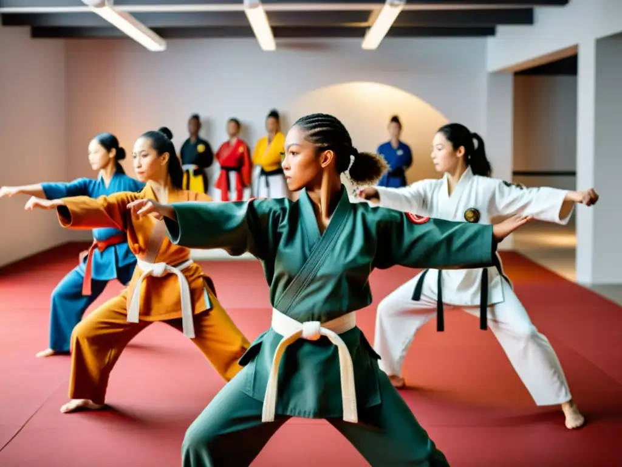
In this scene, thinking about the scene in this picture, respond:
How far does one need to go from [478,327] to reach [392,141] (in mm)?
4017

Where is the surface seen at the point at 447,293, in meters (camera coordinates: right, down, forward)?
(0.57, 0.25, 3.06)

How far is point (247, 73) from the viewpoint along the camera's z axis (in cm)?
854

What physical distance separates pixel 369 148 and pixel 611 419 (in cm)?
616

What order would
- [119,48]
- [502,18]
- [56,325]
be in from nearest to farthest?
1. [56,325]
2. [502,18]
3. [119,48]

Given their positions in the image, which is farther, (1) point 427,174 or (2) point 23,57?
(1) point 427,174

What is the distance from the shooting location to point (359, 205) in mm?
1893

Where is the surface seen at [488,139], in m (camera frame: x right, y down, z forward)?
(2.04, -1.08, 8.44)

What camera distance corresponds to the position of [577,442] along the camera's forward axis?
269 cm

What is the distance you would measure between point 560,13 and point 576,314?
284cm

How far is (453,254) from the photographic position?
73.3 inches

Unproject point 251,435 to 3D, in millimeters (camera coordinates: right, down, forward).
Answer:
(-148, 497, 1811)

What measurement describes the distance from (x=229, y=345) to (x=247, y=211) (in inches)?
44.5

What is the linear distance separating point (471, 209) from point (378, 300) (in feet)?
9.14

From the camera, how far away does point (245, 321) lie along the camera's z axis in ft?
15.5

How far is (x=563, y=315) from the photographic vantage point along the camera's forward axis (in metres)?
4.82

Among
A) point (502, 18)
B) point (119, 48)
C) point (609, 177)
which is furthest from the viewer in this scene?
point (119, 48)

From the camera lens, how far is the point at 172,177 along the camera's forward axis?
2965 millimetres

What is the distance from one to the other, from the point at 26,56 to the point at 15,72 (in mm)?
383

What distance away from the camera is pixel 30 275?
21.0ft

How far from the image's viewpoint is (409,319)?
10.7 feet

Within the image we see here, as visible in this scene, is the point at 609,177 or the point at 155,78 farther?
the point at 155,78
